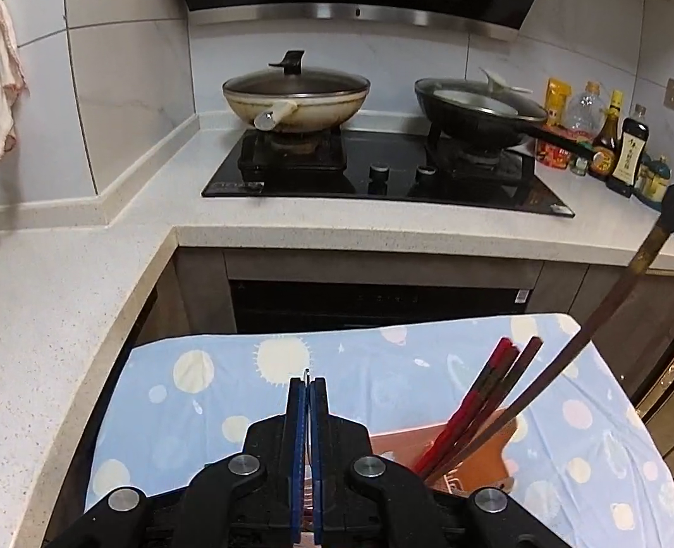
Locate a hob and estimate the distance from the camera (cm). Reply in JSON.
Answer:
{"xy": [388, 180], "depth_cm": 76.2}

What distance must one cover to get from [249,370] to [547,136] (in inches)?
26.00

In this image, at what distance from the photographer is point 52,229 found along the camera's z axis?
59.2cm

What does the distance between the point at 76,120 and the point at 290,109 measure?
366 mm

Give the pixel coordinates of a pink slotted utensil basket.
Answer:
[490,440]

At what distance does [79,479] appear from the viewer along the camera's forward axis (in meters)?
0.32

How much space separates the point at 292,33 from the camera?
92.2 centimetres

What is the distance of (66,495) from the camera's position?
0.29 m

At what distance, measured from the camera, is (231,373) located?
0.43 meters

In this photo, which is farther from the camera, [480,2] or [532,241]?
[480,2]

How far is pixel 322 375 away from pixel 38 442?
32.8 centimetres

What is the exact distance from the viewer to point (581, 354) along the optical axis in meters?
0.50

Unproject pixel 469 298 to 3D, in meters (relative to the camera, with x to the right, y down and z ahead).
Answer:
(0.258, 0.046, 0.726)

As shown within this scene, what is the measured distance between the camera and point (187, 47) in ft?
2.99

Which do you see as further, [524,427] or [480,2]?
[480,2]

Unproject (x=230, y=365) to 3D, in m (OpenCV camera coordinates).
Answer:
(-0.125, 0.108, 0.439)

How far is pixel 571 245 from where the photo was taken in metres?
0.63

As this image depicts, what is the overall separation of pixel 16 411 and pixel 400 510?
43.3cm

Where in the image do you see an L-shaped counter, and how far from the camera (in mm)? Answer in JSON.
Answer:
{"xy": [67, 281], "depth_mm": 473}

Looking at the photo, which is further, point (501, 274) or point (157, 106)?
point (157, 106)
